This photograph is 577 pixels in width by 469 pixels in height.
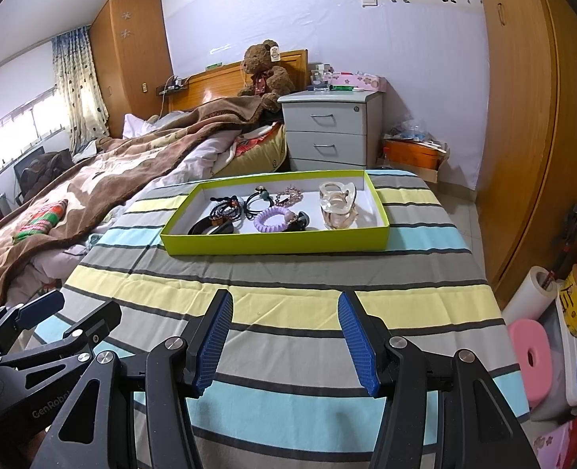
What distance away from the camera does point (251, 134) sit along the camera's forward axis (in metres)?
1.059

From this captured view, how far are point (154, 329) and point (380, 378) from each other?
222 mm

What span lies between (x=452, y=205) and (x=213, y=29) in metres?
2.102

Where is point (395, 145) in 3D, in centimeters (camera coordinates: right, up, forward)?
(52.9, 43.9, 106.8)

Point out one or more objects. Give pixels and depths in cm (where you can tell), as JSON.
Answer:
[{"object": "wooden wardrobe", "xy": [524, 126]}, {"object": "purple coil hair tie", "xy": [272, 220]}, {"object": "shallow lime-green box", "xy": [277, 243], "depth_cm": 26.4}]

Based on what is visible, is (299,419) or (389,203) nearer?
(299,419)

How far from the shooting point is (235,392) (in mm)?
156

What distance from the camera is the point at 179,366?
67 mm

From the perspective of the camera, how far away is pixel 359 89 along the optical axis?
101.1 centimetres

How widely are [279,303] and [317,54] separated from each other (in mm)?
1501

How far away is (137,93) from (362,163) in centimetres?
199.1

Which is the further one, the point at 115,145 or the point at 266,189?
the point at 115,145

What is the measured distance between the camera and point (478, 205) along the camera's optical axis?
104.5cm

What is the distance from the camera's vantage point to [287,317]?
21.0 centimetres

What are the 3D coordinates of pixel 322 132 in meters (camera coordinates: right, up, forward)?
(0.147, 0.442, 0.994)

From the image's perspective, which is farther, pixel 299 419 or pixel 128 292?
pixel 128 292

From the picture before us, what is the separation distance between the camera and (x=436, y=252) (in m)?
0.245

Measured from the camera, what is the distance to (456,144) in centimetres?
106.0
